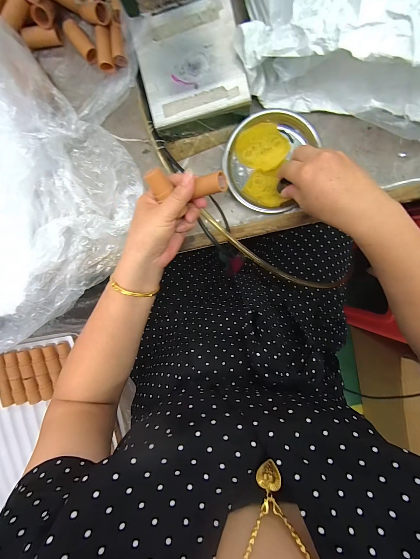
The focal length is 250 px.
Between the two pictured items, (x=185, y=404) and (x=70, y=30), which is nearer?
(x=185, y=404)

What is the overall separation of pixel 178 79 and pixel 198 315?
311 mm

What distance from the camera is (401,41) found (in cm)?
23.8

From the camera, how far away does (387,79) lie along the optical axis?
0.32 m

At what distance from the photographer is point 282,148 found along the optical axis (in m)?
0.35

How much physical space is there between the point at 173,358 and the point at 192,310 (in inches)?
3.90

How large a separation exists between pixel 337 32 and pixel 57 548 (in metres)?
0.45

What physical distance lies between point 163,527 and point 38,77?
1.527ft

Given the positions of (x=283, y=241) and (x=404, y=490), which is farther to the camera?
(x=283, y=241)

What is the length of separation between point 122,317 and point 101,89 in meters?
0.32

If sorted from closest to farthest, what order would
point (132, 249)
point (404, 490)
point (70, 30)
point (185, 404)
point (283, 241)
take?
point (404, 490), point (185, 404), point (132, 249), point (70, 30), point (283, 241)

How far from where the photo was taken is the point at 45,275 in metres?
0.32

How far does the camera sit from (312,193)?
0.26 m

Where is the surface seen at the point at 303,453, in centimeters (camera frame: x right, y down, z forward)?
(6.4, 11.9, 17.1)

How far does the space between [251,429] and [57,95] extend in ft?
1.43

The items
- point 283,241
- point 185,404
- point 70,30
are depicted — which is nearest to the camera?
point 185,404

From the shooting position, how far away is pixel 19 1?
0.32 meters

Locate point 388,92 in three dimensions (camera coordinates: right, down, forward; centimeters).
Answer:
(22.5, -23.7, 31.7)

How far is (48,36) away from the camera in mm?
335

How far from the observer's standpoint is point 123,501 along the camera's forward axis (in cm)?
15.9

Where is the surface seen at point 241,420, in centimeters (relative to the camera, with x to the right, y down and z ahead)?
(2.4, 10.4, 18.5)

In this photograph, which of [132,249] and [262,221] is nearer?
[132,249]

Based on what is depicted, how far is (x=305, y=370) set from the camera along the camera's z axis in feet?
0.94
